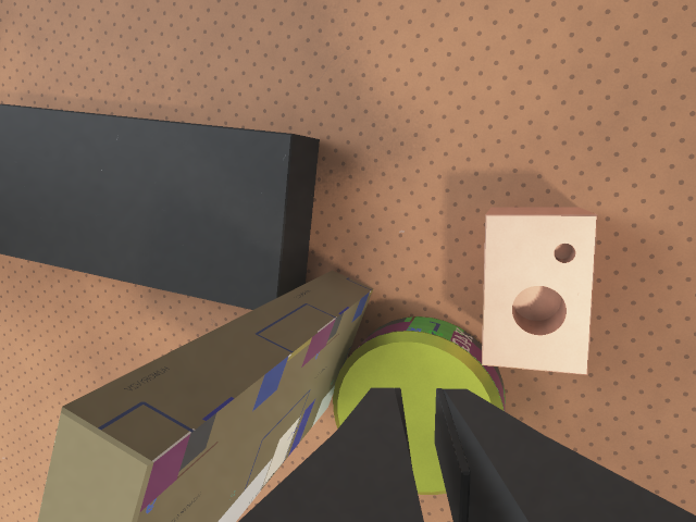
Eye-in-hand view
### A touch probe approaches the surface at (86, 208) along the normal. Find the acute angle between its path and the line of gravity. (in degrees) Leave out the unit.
0

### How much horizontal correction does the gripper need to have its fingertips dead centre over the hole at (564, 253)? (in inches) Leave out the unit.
1.6

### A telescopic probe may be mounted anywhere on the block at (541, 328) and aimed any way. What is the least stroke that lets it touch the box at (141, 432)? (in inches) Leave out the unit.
2.4

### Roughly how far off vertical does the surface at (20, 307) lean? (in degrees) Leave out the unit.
90

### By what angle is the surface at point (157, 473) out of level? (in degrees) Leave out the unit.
90

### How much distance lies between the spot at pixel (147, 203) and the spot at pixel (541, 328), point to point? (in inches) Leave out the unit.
8.1

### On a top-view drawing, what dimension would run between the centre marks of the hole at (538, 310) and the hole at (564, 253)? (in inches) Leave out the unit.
1.0

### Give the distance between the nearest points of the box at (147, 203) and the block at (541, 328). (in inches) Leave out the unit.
3.7

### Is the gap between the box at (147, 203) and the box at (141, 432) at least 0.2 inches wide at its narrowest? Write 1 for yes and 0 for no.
1

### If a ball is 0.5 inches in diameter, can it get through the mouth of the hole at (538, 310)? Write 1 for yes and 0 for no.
1

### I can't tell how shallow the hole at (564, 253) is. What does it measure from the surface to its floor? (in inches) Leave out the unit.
0.4

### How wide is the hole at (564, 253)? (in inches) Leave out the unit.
0.3

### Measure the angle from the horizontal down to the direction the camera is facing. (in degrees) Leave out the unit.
70

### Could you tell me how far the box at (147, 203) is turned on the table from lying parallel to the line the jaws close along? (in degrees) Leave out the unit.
7

